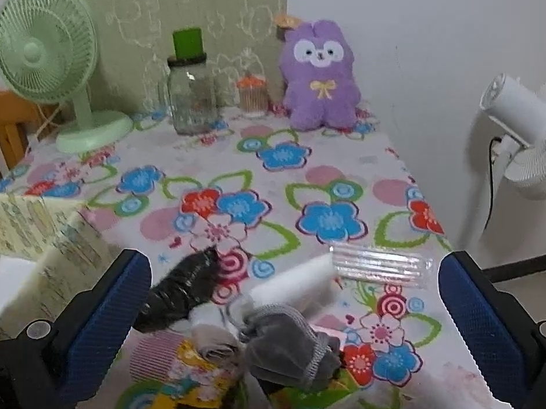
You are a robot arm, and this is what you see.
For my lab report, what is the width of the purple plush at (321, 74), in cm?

13 cm

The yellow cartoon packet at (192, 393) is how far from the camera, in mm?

199 mm

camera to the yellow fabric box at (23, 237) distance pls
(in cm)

30 cm

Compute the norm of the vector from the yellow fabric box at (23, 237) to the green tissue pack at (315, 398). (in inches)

13 in

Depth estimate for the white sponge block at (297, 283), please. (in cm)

23 cm

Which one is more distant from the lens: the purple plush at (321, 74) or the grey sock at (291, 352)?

the purple plush

